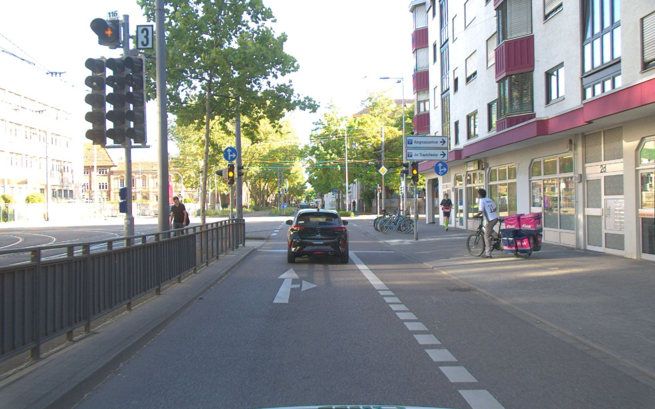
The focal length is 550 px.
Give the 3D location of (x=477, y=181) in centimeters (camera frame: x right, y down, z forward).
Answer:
(833, -108, 3176)

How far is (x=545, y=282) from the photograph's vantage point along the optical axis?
35.6 ft

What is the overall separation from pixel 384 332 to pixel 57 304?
12.2ft

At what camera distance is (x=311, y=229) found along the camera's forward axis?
14325 mm

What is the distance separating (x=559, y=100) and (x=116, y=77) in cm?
1431

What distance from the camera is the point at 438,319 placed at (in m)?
7.67

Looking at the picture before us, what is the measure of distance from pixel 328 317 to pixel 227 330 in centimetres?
147

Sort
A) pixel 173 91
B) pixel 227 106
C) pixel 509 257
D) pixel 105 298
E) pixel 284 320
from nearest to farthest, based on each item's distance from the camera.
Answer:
pixel 105 298, pixel 284 320, pixel 173 91, pixel 509 257, pixel 227 106

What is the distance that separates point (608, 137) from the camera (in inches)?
608

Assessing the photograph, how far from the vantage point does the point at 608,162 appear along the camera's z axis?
15.4m

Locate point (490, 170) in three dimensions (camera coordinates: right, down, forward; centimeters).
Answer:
(725, -134, 2535)

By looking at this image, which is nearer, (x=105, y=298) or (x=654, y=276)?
(x=105, y=298)

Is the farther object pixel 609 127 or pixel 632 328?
pixel 609 127

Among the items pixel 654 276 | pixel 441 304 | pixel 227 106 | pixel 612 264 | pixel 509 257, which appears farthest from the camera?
pixel 227 106

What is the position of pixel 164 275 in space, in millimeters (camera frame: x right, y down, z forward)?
(-2815, 1192, 9239)

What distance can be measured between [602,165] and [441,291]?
849cm

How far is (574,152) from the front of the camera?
17.0 m

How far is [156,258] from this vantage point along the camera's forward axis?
347 inches

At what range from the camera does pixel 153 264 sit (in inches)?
337

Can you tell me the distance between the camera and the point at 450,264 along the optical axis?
1446cm

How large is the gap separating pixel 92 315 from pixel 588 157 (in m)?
14.9

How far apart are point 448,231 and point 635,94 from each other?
16215 mm
